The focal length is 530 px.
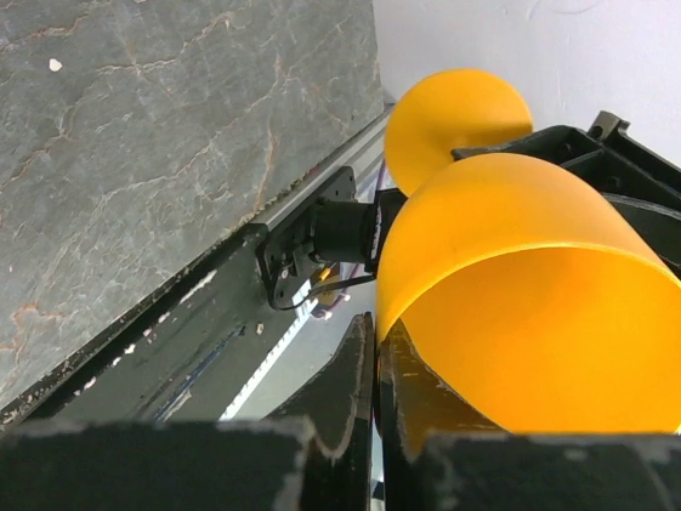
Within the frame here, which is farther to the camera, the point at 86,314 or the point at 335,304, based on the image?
the point at 335,304

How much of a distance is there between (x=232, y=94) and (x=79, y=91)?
0.456 ft

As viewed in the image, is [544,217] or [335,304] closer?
[544,217]

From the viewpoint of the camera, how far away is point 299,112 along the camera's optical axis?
521 millimetres

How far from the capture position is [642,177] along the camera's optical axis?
22.5cm

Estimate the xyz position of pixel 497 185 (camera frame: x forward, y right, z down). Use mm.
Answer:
(129, 39, -18)

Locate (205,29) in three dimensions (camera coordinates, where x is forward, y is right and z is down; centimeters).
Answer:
(39.3, -9.8, -16.5)

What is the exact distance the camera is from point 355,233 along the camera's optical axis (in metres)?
0.512

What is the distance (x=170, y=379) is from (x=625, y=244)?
0.350 m

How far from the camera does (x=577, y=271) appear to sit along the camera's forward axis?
0.162 metres

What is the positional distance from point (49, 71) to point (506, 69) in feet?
1.839

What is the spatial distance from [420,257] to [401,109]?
0.486ft

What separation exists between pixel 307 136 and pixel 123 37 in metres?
0.232

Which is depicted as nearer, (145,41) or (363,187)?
(145,41)

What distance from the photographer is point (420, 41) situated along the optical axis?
70.5cm

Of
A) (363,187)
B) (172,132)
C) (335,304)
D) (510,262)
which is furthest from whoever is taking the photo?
(363,187)

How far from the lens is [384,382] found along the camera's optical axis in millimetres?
94

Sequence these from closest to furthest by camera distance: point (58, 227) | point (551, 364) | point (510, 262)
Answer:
point (551, 364) < point (510, 262) < point (58, 227)

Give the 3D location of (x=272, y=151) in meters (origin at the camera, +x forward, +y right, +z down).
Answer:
(0.486, -0.061, -0.095)

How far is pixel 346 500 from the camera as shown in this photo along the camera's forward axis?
0.164 ft

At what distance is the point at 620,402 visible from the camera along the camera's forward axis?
0.138 m

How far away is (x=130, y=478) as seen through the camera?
0.106 ft

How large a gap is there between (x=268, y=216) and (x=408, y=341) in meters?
0.383
